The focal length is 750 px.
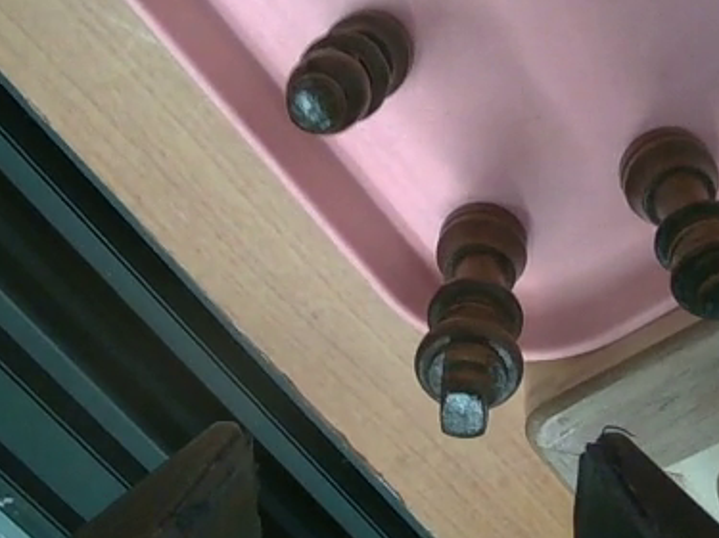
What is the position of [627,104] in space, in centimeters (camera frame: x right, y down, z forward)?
(5.0, -3.1, 13.5)

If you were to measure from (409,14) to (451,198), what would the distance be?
0.037 metres

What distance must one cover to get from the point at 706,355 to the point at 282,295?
8.9 centimetres

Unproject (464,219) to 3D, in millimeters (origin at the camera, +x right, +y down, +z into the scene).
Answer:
(21, -10, 145)

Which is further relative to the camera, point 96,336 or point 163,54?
point 96,336

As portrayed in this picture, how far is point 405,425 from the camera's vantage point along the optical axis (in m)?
0.183

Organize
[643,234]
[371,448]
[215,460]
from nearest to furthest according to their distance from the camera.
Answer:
1. [215,460]
2. [643,234]
3. [371,448]

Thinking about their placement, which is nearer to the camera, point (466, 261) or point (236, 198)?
point (466, 261)

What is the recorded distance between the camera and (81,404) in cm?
20.1

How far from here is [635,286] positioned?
146 mm

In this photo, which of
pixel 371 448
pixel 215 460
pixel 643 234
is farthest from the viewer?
pixel 371 448

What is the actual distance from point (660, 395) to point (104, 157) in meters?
0.123

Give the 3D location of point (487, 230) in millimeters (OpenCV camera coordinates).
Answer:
(24, -7, 142)

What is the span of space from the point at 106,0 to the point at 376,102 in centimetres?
6.6

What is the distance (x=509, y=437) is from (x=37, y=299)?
0.120m

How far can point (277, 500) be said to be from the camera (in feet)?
0.710

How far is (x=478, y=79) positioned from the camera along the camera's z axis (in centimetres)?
13.8

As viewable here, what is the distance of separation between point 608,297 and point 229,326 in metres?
0.090

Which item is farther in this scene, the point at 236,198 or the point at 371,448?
the point at 371,448

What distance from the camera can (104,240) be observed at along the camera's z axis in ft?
0.627

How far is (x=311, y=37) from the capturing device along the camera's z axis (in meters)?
0.140

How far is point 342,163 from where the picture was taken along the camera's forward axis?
0.493ft

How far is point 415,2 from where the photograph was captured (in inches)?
5.26
